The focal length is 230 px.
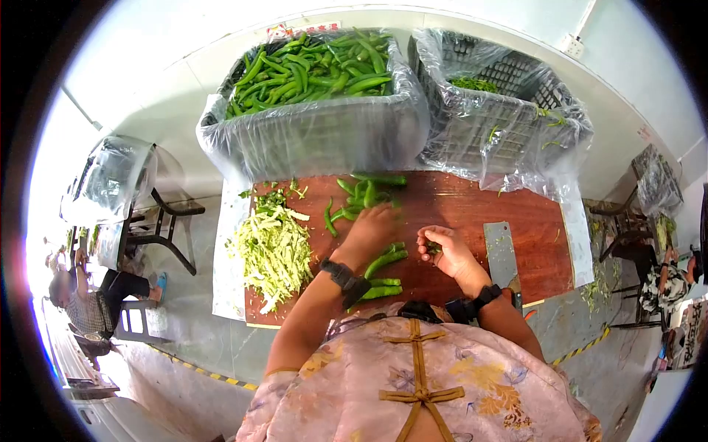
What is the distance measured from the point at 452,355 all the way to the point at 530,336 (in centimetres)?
19.4

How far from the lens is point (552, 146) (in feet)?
1.475

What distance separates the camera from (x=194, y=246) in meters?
1.193

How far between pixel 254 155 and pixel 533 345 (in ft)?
2.211

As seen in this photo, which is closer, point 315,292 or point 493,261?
point 315,292

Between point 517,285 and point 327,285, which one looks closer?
point 327,285

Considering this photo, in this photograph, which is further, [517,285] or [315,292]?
[517,285]

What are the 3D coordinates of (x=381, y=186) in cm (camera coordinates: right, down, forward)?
(1.9, -12.2, 57.1)

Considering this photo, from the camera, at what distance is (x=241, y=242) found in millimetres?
478

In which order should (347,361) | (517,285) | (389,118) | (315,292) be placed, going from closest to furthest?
(347,361) → (315,292) → (389,118) → (517,285)

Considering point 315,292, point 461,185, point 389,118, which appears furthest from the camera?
point 461,185

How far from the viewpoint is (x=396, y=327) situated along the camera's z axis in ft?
1.026

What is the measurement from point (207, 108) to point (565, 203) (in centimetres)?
106.8

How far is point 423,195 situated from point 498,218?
9.01 inches

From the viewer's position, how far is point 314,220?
0.555 meters

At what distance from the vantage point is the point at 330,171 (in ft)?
1.825

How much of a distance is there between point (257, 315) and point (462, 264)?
485mm

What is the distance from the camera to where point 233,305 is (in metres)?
0.494

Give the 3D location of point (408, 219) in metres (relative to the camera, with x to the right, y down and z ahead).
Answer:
(0.086, -0.036, 0.565)

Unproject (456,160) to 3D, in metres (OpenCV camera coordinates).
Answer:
(0.231, -0.206, 0.583)

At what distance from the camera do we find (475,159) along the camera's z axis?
0.589 metres

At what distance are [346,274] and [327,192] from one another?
0.261 m

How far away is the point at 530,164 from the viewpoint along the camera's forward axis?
1.770 ft
